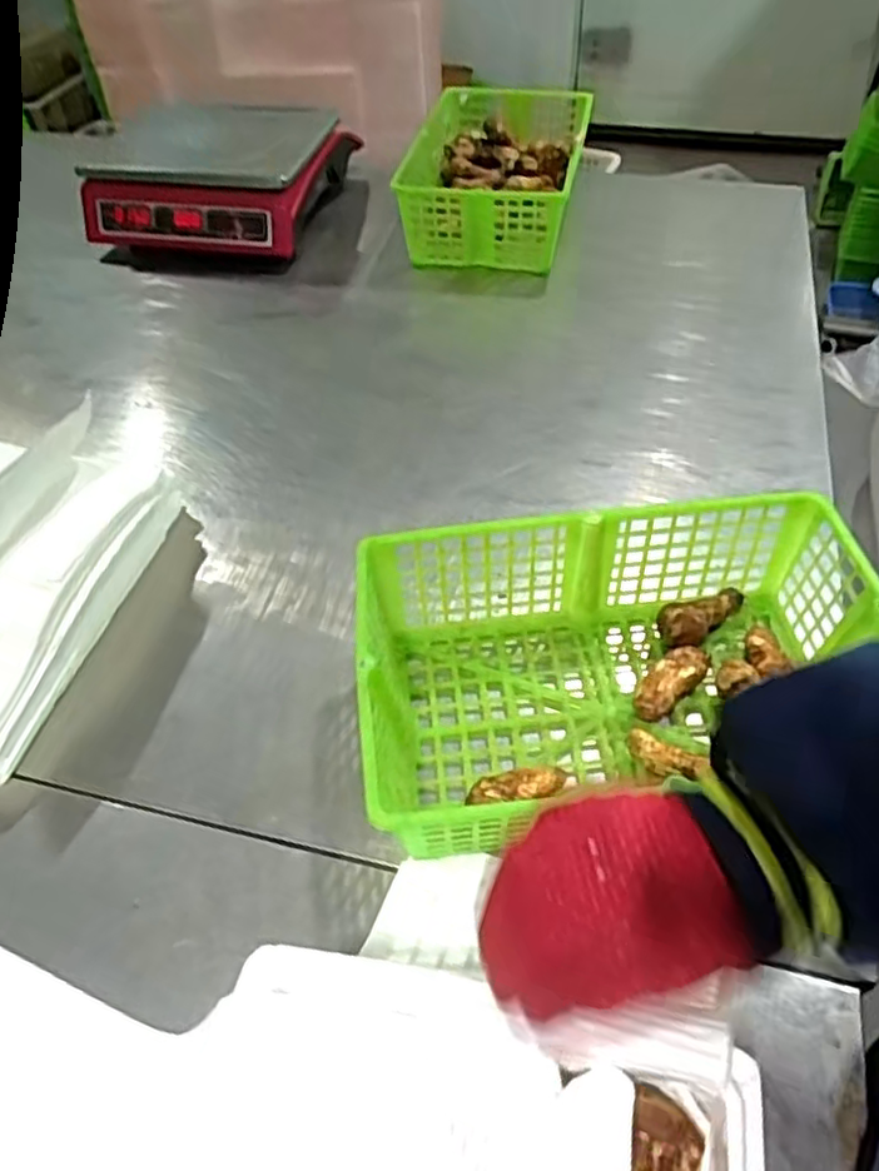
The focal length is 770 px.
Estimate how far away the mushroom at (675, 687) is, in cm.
56.3
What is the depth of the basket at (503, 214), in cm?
101.1
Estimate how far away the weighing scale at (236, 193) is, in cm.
103.7
